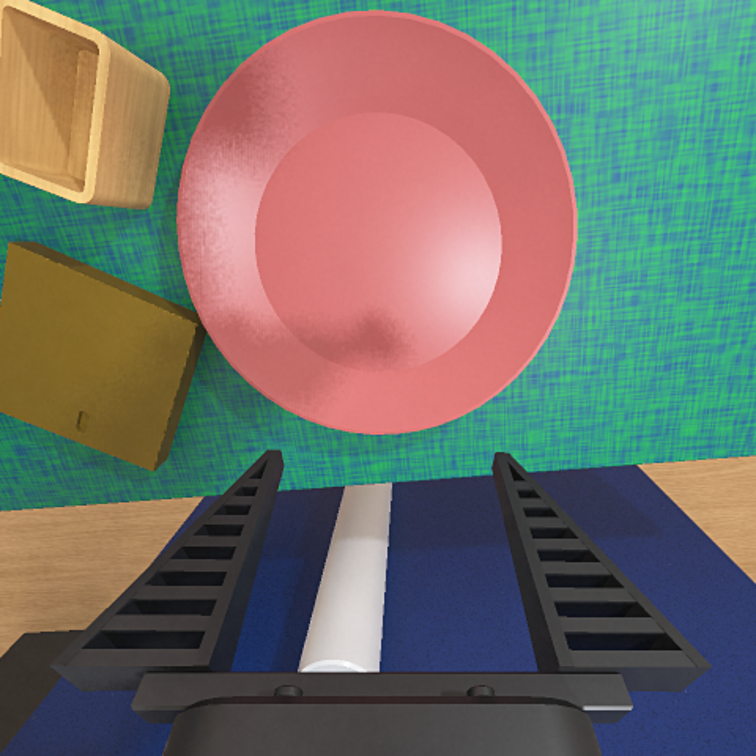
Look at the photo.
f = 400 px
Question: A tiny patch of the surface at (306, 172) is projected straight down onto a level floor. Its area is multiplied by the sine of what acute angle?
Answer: 90°.

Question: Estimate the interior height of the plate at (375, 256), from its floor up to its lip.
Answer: 2.2 cm.

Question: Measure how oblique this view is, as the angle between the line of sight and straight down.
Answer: 20°.

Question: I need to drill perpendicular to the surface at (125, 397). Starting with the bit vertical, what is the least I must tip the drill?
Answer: 0°.

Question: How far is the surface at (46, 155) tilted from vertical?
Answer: 0°.

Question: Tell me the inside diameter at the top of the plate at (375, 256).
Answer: 26.5 cm.

